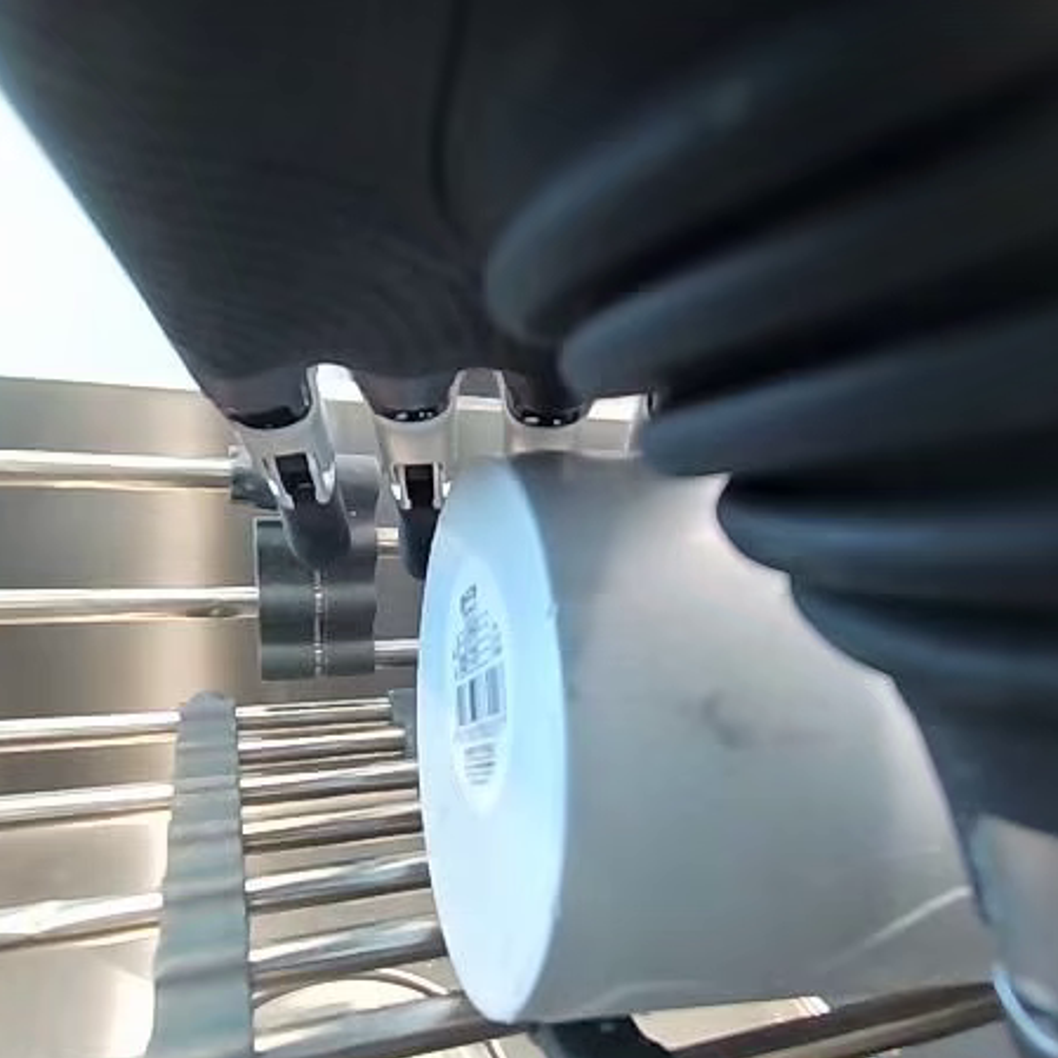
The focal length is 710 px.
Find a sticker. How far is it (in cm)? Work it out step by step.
Pixel: (479, 679)
Opposite edges: (476, 578), (483, 809)
Span in the image = √((483 - 476)² + (809 - 578)²) = 231 px
Physical span ≈ 3.2 cm
Distance = focal length × physical span / span in the image = 710 × 3.2 / 231 = 9.8 cm
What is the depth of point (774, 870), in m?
0.08
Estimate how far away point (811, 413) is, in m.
0.05
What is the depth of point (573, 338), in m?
0.07
